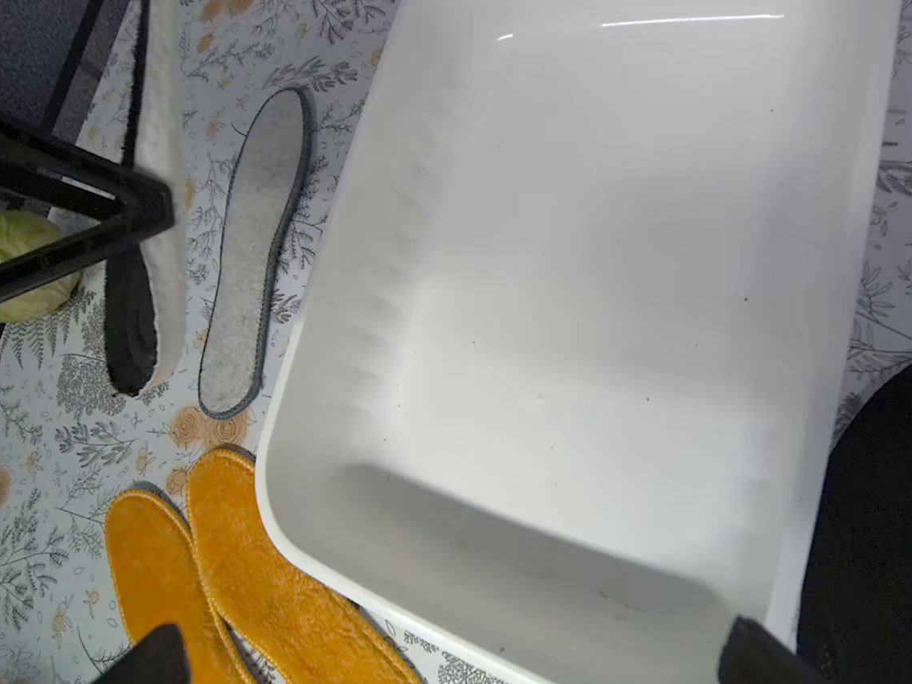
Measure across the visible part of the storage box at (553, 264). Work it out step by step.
Real size ≈ 25.0 cm
Edges: (328, 220), (852, 323)
Size in the image = √((852 - 328)² + (323 - 220)²) = 534 px
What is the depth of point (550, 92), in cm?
34.1
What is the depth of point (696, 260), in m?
0.286
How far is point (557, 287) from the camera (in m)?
0.312
